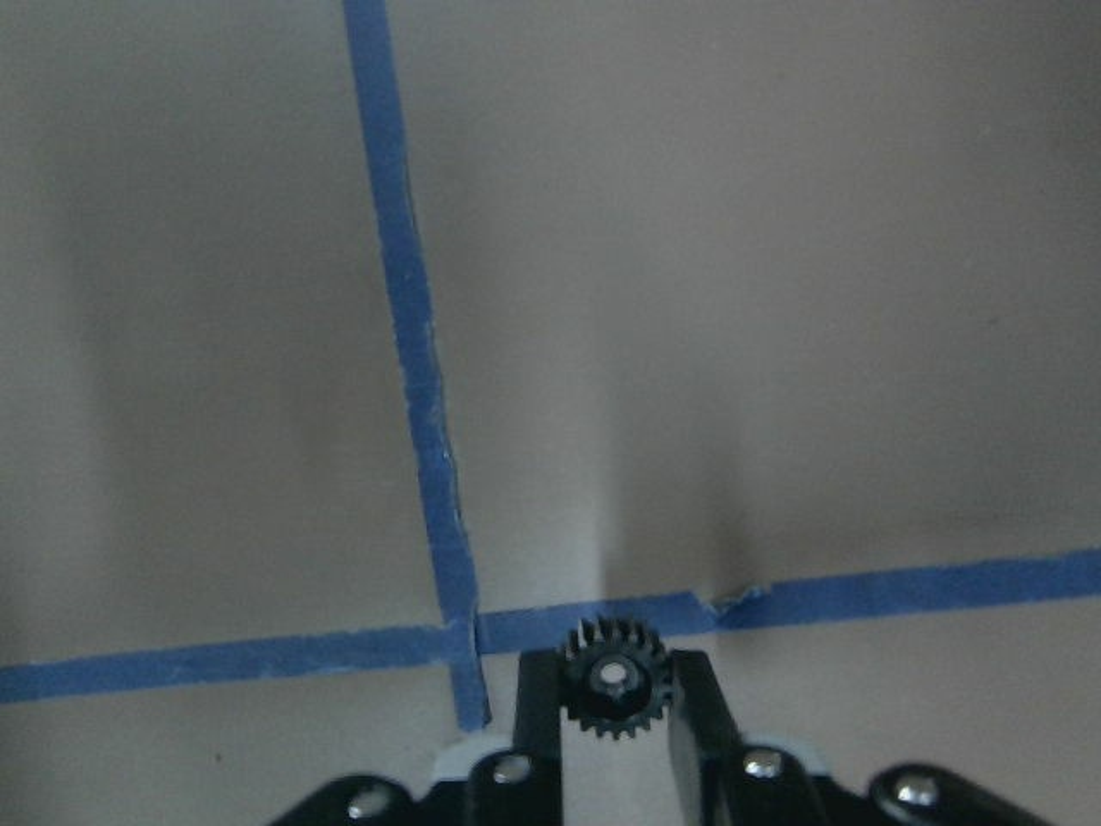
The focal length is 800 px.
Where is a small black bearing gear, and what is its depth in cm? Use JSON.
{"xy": [616, 684], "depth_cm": 15.4}
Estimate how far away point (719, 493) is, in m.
0.18
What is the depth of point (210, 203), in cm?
19.4
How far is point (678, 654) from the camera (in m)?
0.15
